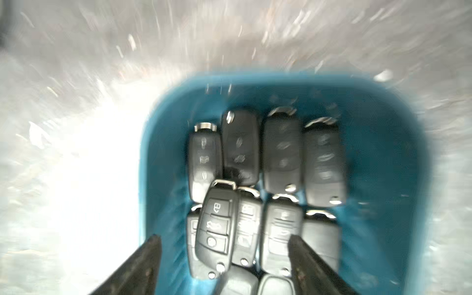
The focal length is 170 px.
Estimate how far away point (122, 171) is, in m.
0.183
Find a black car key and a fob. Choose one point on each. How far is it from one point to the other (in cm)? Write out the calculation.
Black car key: at (323, 153), depth ≈ 13.1 cm
Fob: at (205, 161), depth ≈ 14.6 cm
Gap across the image ≈ 9.6 cm
Depth gap = 14.6 - 13.1 = 1.5 cm
Straight-line distance = √(gap across the image² + depth gap²) = √(9.6² + 1.5²) = 9.7 cm
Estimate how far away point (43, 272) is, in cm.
21.6
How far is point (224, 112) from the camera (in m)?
0.141
